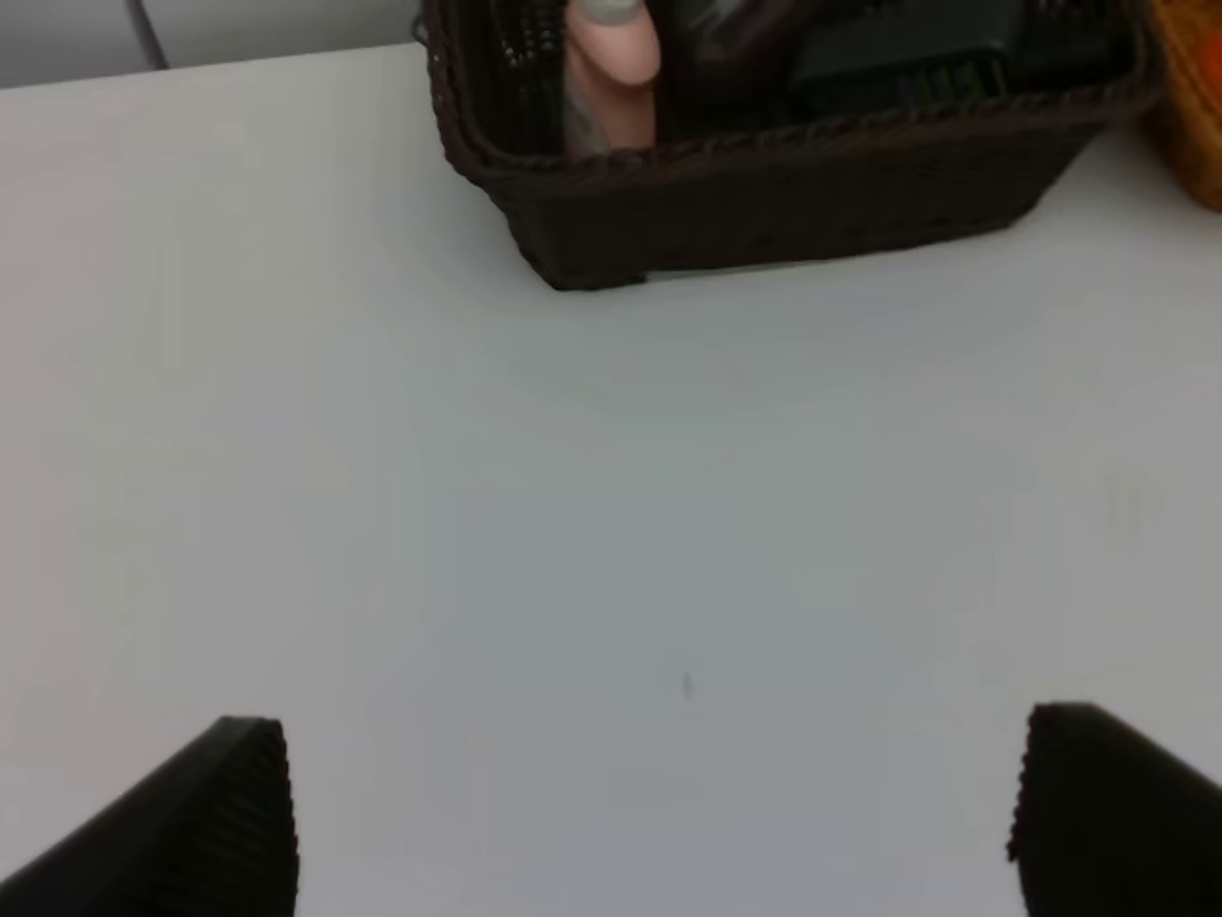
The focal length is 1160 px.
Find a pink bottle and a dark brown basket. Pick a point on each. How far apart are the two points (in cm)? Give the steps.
Pink bottle: at (613, 58), depth ≈ 48.5 cm
Dark brown basket: at (892, 180), depth ≈ 50.1 cm
Offset in the image plane ≈ 12.9 cm
Depth offset = 50.1 - 48.5 = 1.6 cm
Total distance = sqrt(offset in the image plane^2 + depth offset^2) = sqrt(12.9^2 + 1.6^2) = 13.0 cm
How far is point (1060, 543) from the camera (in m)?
0.490
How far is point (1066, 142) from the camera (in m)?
0.492
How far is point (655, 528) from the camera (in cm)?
49.7
